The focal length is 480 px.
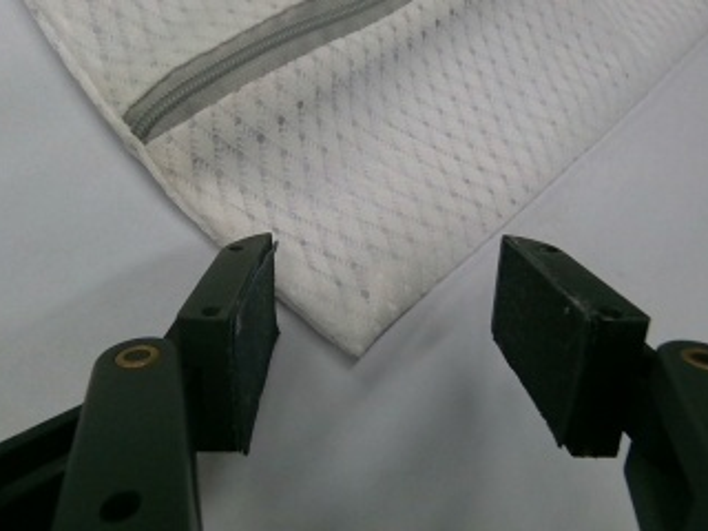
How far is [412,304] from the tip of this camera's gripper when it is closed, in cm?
1.1

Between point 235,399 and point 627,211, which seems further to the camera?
point 627,211

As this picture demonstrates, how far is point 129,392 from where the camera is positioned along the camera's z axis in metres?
0.06

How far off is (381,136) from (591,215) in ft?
0.21

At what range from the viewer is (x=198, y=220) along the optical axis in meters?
0.11

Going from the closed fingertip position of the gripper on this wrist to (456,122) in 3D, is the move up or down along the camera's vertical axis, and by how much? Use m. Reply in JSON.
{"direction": "up", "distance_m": 0.043}

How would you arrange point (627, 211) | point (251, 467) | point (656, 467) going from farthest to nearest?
point (627, 211) > point (251, 467) > point (656, 467)

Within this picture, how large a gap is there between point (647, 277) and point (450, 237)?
6.0cm

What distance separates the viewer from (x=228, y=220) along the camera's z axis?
4.30 inches

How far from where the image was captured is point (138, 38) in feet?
0.39

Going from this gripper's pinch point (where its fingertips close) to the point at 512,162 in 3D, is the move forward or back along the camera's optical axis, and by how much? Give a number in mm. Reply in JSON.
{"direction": "forward", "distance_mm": 25}

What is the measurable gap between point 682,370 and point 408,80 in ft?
0.33

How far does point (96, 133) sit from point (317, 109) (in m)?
0.05

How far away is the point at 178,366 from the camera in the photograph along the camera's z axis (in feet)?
0.21

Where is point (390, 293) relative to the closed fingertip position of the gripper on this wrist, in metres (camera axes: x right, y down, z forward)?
(0.002, 0.005, 0.003)

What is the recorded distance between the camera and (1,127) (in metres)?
0.10

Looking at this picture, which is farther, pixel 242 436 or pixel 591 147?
pixel 591 147

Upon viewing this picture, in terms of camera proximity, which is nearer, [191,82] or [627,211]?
[191,82]

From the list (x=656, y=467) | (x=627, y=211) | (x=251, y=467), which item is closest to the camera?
(x=656, y=467)

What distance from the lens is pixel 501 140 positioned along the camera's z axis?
13.9cm

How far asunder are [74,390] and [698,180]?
182mm

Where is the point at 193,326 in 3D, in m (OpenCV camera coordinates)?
(-0.022, 0.008, 0.066)

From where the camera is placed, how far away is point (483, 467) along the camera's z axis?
4.27 inches

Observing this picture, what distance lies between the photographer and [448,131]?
0.447ft

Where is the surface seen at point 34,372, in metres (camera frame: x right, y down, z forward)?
(-0.063, 0.021, 0.091)

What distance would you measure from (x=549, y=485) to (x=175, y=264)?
0.324 feet

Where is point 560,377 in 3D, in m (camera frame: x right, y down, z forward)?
(0.032, 0.017, 0.076)
